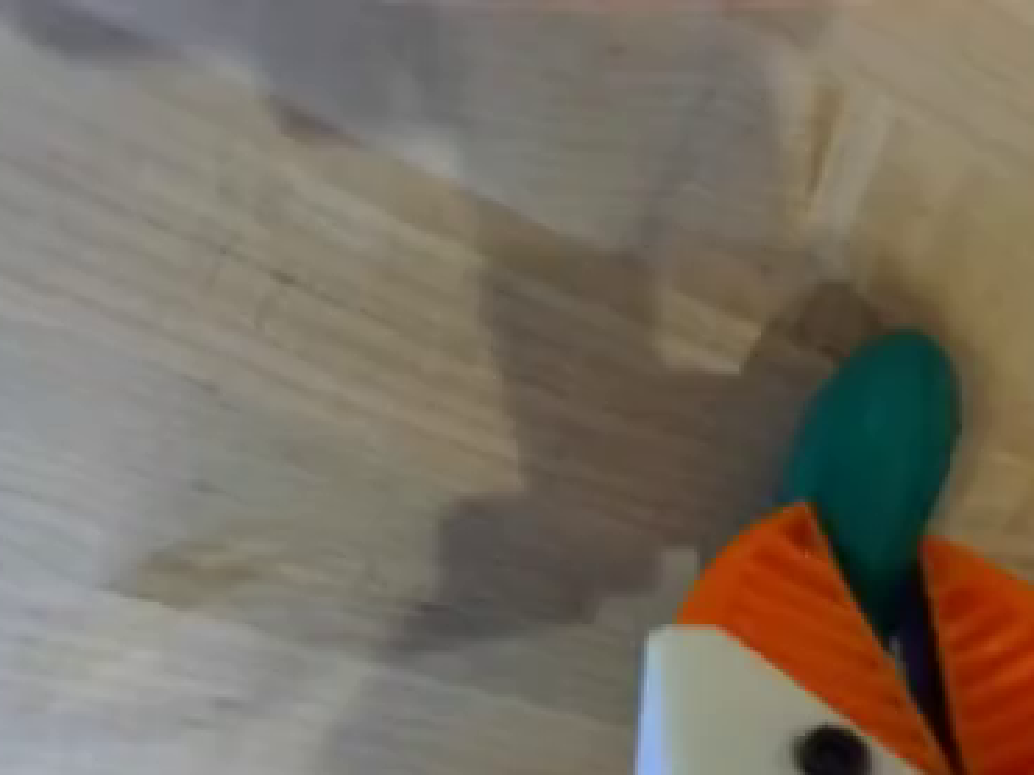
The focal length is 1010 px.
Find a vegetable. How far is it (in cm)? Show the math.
Position in the image: (876, 466)
Edges: (783, 468), (940, 494)
Span in pixels = sqrt((940 - 783)**2 + (494 - 468)**2) = 159 px
Actual span ~ 3.1 cm
Distance = focal length * actual span / span in pixels = 1010 * 3.1 / 159 = 19.7 cm
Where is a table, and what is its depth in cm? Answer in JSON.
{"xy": [154, 419], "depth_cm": 17.7}
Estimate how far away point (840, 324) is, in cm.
20.6
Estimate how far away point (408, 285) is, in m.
0.181
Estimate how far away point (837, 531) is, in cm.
19.2
